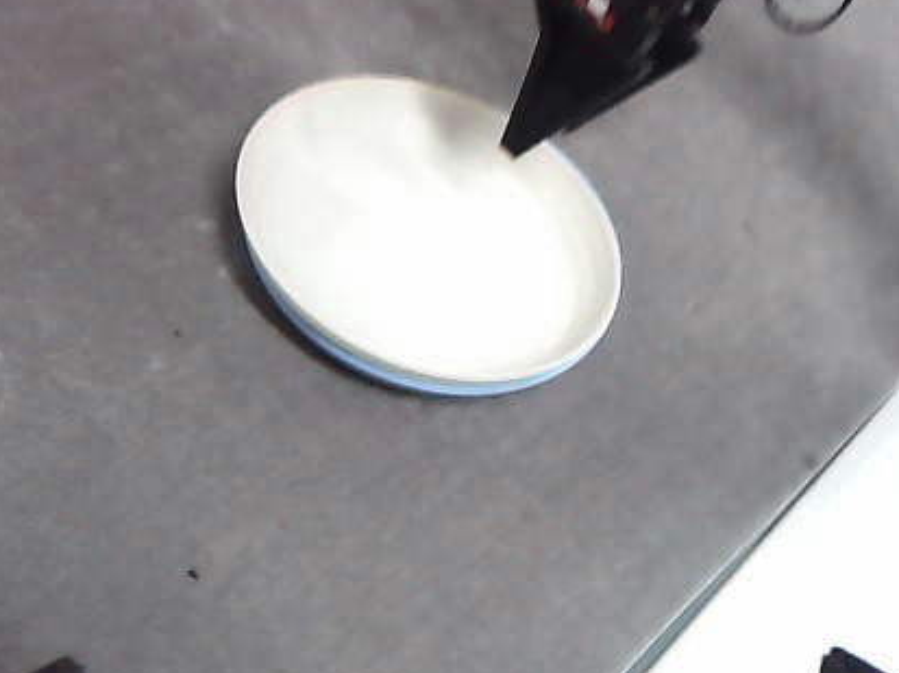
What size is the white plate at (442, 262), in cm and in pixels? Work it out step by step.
True size ≈ 20.1 cm
Edges: (238, 176), (616, 302)
Size in pixels = √((616 − 238)² + (302 − 176)²) = 398 px
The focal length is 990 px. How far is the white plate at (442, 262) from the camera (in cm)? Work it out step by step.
Depth = focal length × true size / size in pixels = 990 × 20.1 / 398 = 50.0 cm
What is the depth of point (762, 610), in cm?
47.2
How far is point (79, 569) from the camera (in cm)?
40.0
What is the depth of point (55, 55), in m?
0.536
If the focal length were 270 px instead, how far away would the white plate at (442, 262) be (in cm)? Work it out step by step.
Depth = focal length × true size / size in pixels = 270 × 20.1 / 398 = 13.6 cm
